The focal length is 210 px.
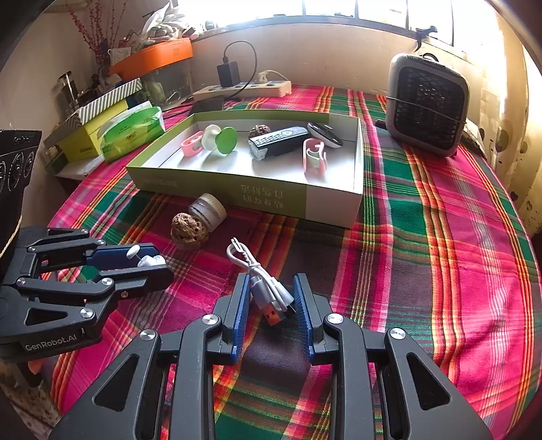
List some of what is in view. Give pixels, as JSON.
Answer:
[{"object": "bundled white USB cable", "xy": [267, 287]}]

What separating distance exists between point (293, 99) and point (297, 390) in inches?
18.26

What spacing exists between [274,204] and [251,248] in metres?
0.038

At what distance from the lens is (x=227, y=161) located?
22.8 centimetres

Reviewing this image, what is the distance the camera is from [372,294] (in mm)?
118

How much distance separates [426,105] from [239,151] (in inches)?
9.86

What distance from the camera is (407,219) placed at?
0.495ft

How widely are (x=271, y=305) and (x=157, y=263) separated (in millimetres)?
85

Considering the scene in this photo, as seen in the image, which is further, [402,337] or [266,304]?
[266,304]

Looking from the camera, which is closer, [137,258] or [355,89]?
[137,258]

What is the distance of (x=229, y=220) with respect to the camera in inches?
6.73

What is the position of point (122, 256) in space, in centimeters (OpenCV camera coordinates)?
(-10.8, 2.1, 12.5)

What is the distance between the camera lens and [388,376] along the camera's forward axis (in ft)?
0.167

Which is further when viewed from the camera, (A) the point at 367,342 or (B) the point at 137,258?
(B) the point at 137,258

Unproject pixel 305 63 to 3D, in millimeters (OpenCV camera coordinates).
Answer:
(100, -454, 441)

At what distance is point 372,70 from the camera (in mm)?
387

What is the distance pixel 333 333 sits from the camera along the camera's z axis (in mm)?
72

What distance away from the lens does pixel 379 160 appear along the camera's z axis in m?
0.209
